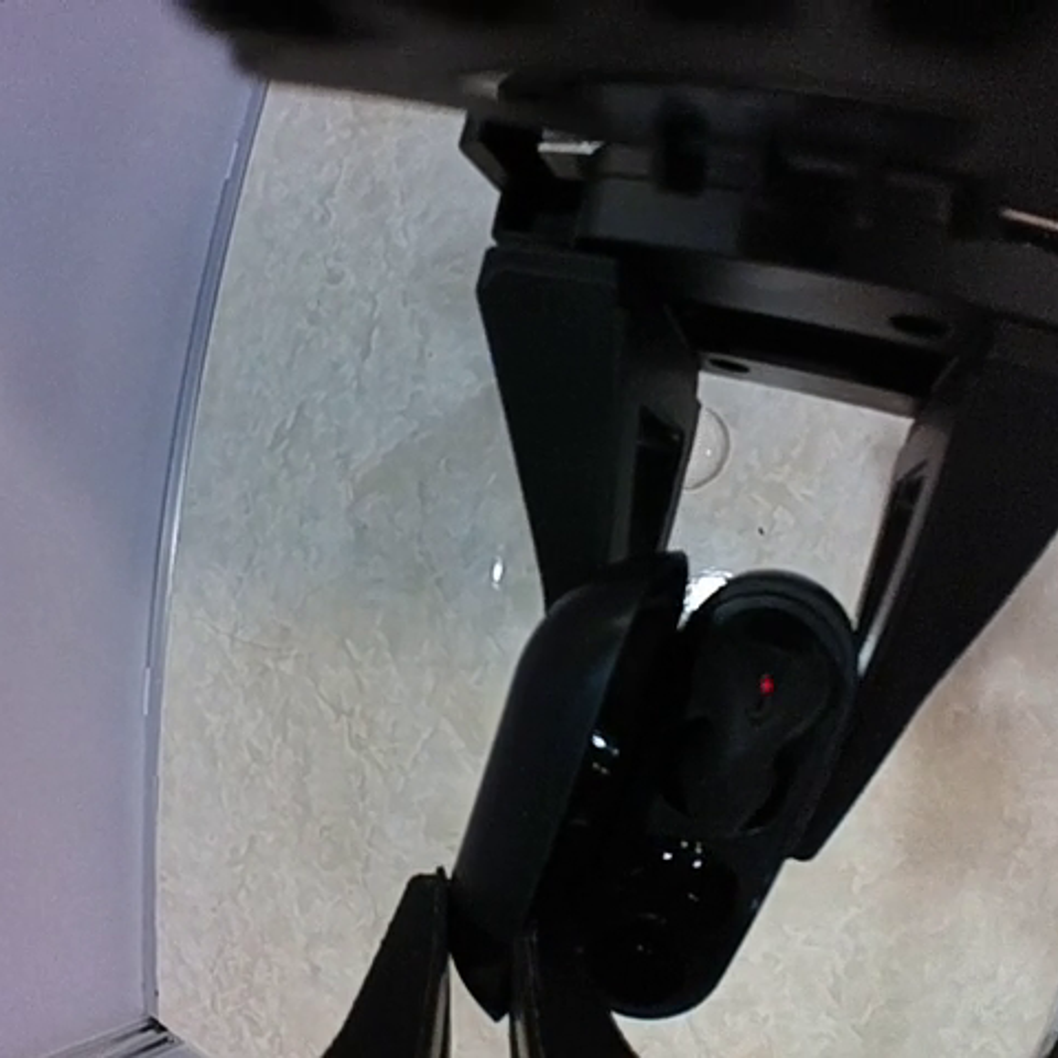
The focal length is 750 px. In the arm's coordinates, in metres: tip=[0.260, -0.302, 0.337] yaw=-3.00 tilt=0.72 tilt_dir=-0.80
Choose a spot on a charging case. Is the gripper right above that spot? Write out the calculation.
Charging case: at (682, 904)
Going straight down, the gripper lands at: (479, 908)
Error right in the image ≈ 0.025 m
Error up in the image ≈ 0.000 m
Image right, in the arm's axes = (cos(yaw), sin(yaw)) = (cos(-3.00), sin(-3.00)) = (-0.990, -0.141)
Image up, in the arm's axes = (-sin(yaw), cos(yaw)) = (0.141, -0.990)
Move = error right × image right + error up × image up = 0.025 × (-0.990, -0.141) + 0.000 × (0.141, -0.990) = (-0.025, -0.004) m
Target = tip + move = (0.260, -0.302) + (-0.025, -0.004) = (0.235, -0.306) m
Length of the move = √((-0.025)² + (-0.004)²) = 0.025 m
Lined up (within 0.02 m)? 0.025 ≥ 0.02, so no
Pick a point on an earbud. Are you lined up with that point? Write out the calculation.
Earbud: at (763, 717)
Going straight down, the gripper lands at: (479, 908)
Error right in the image ≈ 0.035 m
Error up in the image ≈ 0.027 m
Image right, in the arm's axes = (cos(yaw), sin(yaw)) = (cos(-3.00), sin(-3.00)) = (-0.990, -0.141)
Image up, in the arm's axes = (-sin(yaw), cos(yaw)) = (0.141, -0.990)
Move = error right × image right + error up × image up = 0.035 × (-0.990, -0.141) + 0.027 × (0.141, -0.990) = (-0.031, -0.032) m
Target = tip + move = (0.260, -0.302) + (-0.031, -0.032) = (0.229, -0.334) m
Length of the move = √((-0.031)² + (-0.032)²) = 0.045 m
Lined up (within 0.02 m)? 0.045 ≥ 0.02, so no
